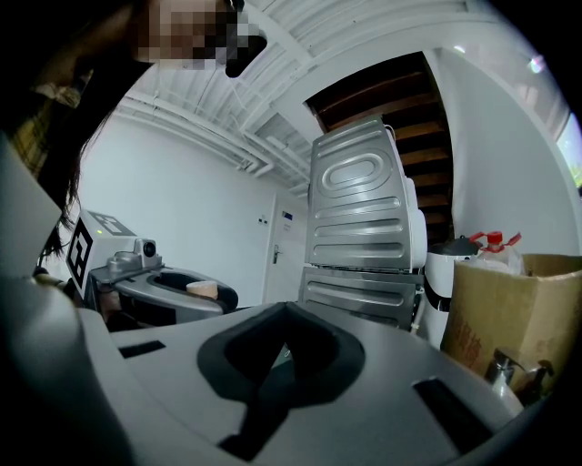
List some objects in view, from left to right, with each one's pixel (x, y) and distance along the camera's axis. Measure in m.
- white door: [286, 248]; 2.504 m
- silver metal appliance: [366, 247]; 0.489 m

